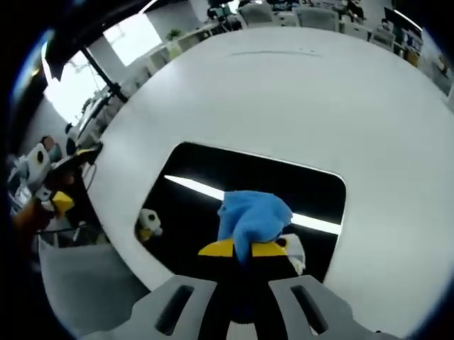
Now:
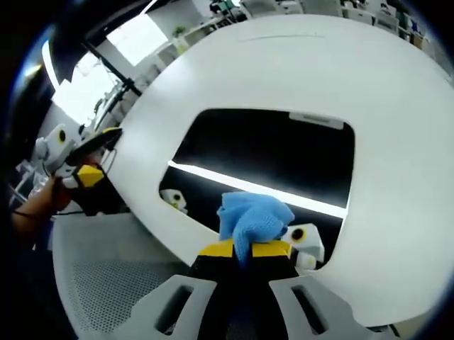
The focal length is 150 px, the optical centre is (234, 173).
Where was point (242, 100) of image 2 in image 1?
[223, 131]
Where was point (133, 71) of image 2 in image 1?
[124, 71]
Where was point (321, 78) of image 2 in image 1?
[315, 109]
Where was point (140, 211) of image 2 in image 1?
[118, 241]
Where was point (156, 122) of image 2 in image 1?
[135, 142]
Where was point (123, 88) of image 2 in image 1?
[108, 94]
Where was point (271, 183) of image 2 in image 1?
hidden
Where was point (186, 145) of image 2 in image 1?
[162, 180]
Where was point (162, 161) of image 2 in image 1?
[138, 193]
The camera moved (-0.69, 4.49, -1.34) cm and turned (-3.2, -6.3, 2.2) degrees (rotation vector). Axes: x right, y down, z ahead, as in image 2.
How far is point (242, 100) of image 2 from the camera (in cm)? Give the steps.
Same point in image 1: (223, 131)
Lens distortion: too large to triangulate
Depth ≈ 21.4 cm
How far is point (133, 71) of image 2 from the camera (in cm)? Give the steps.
Same point in image 1: (124, 71)
Lens distortion: too large to triangulate
Depth ≈ 274.7 cm
